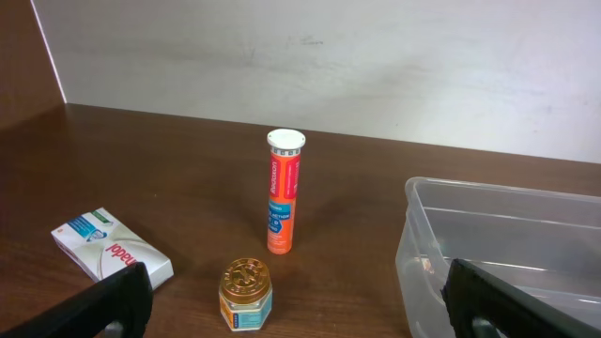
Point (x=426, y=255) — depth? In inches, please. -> 9.3
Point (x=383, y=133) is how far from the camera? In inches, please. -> 24.6
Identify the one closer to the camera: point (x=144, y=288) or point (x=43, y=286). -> point (x=144, y=288)
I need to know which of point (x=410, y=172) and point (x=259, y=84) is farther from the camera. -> point (x=259, y=84)
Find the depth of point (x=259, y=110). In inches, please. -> 24.7
